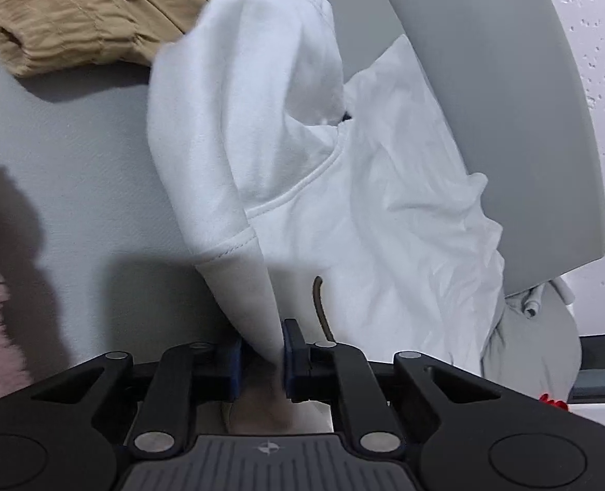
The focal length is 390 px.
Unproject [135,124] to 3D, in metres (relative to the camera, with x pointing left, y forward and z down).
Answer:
(0.065, 0.136, -0.047)

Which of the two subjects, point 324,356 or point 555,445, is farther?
point 324,356

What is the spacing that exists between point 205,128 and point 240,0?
0.066 m

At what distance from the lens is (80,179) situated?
118 millimetres

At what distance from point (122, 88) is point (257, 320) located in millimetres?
104

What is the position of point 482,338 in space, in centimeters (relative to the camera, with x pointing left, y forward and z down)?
(-24.6, 47.3, 12.7)

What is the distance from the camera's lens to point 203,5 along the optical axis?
5.88 inches

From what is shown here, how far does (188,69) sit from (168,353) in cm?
9.1

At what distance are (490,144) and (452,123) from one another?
0.075 meters

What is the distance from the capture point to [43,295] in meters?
0.104

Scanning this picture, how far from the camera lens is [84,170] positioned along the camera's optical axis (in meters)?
0.120

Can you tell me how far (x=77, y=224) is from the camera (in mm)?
116

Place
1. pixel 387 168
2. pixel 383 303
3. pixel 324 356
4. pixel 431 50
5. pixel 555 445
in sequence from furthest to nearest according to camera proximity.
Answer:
pixel 431 50
pixel 387 168
pixel 383 303
pixel 324 356
pixel 555 445

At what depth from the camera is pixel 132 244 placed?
131 millimetres

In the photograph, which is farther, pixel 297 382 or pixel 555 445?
pixel 297 382

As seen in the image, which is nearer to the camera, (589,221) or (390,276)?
(390,276)

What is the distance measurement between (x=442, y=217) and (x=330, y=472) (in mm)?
383

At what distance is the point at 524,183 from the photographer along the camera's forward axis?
1.906 feet

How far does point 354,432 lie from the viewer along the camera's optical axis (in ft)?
0.205

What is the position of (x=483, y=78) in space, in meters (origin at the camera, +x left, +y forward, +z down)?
(-0.292, 0.522, -0.258)

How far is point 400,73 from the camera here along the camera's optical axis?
389mm

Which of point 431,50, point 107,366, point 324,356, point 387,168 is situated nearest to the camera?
point 107,366

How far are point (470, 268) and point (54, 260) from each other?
45.3cm
